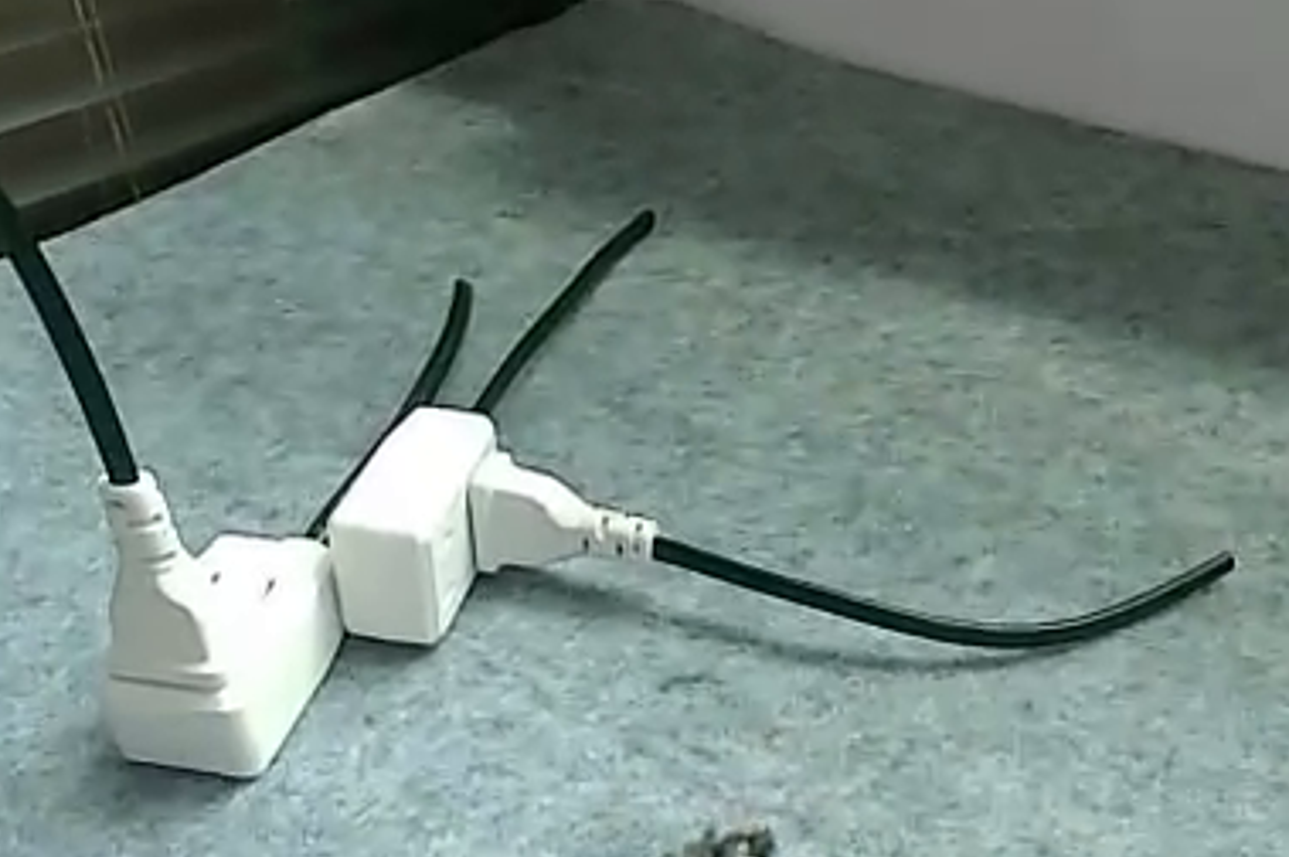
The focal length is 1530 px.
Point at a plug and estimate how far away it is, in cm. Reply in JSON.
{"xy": [226, 634], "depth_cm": 26.9}
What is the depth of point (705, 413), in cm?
36.7
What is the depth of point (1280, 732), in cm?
28.1
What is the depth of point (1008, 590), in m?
0.314
